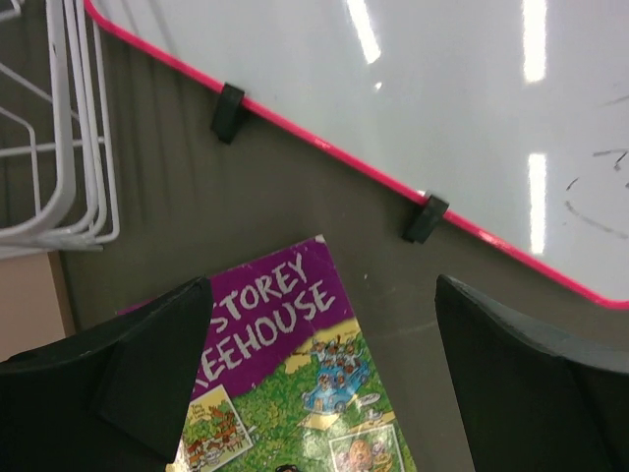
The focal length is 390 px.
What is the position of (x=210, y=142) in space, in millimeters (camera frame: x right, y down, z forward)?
(-73, -64, 258)

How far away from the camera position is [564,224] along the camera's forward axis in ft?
0.78

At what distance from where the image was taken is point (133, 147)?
25.1 cm

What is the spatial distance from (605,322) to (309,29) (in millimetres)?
280

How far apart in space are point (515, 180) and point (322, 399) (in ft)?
0.57

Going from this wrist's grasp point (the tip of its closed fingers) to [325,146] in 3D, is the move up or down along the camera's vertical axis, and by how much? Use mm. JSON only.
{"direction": "up", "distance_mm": 77}

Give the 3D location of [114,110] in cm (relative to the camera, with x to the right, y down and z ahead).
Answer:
(-13.7, -8.4, 25.4)

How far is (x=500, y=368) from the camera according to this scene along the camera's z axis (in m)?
0.09

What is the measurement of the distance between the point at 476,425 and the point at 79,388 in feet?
0.33

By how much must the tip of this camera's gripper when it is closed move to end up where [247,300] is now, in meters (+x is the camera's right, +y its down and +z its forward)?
(-0.043, 0.018, 0.076)

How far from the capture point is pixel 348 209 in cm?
26.1

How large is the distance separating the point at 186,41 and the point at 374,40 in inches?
4.59

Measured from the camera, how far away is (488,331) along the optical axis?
0.10m

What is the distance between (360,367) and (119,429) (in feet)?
0.52

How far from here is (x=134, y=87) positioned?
25.8 cm

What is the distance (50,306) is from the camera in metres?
0.22

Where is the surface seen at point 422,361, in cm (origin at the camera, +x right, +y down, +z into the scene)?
(6.7, 8.1, 24.9)

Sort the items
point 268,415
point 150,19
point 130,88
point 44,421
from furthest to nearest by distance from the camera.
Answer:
point 130,88 → point 150,19 → point 268,415 → point 44,421

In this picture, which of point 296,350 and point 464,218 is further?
point 464,218

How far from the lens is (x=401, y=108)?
9.04 inches

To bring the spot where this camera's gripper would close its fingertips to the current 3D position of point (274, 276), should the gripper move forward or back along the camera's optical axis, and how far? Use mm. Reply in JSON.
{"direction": "forward", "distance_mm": 79}

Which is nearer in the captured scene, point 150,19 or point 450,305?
point 450,305

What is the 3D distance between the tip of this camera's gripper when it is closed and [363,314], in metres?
0.11

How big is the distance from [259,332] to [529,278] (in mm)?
188

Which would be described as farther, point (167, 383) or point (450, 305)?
point (450, 305)

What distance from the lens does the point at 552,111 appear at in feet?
0.71

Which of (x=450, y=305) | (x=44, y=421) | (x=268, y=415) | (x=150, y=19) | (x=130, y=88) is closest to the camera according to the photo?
(x=44, y=421)
